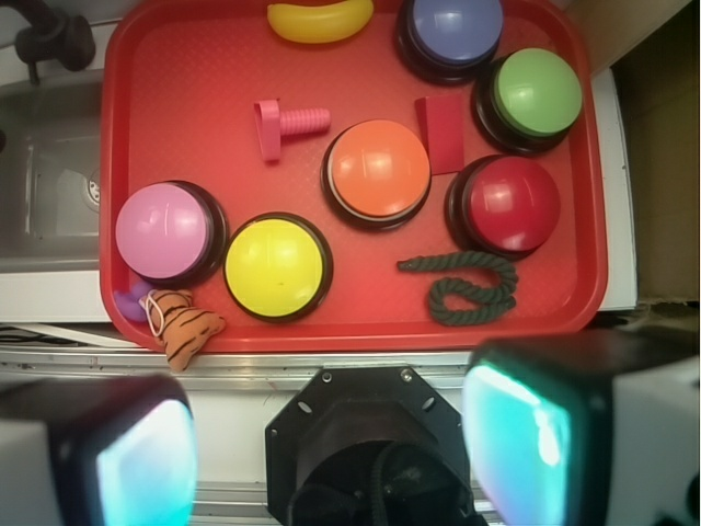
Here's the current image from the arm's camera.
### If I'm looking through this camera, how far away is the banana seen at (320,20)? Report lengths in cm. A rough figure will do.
28 centimeters

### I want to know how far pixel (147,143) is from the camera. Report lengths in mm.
294 millimeters

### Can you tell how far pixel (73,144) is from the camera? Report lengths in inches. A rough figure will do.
12 inches

